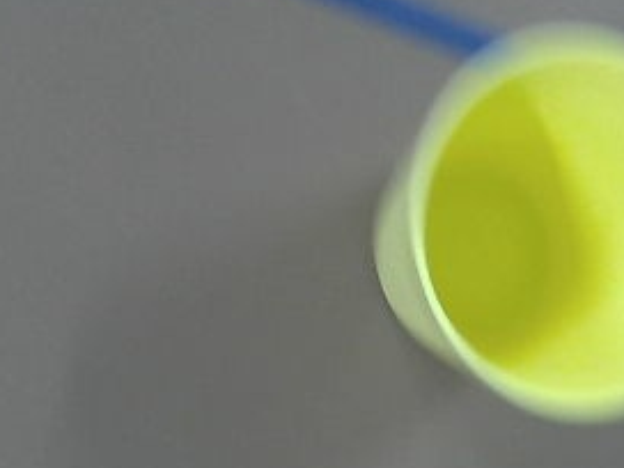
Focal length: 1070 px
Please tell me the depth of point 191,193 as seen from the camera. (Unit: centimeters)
It's 31.3 cm away.
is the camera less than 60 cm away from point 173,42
yes
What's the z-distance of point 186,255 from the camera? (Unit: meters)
0.311 m.
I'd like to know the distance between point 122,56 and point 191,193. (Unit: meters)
Estimated: 0.042 m.
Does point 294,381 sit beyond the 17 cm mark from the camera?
yes
